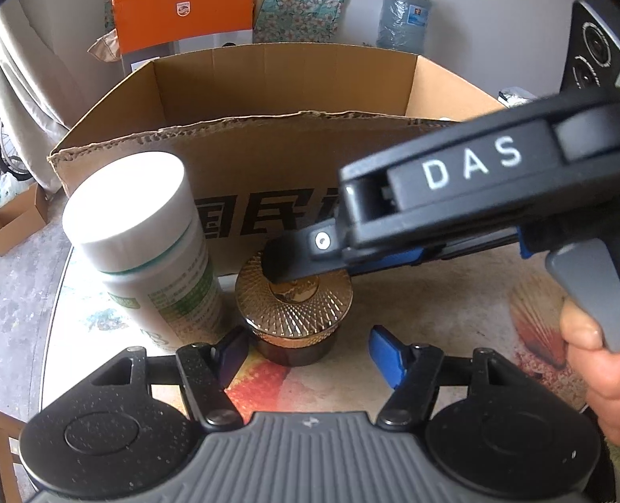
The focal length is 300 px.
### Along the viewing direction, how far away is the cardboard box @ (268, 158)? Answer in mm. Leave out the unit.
134

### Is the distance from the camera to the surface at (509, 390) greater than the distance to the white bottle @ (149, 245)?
No

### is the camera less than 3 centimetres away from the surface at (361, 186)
No

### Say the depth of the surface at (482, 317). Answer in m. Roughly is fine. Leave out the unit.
0.19

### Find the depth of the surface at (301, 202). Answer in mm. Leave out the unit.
161

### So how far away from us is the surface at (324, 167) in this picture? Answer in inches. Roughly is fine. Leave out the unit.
6

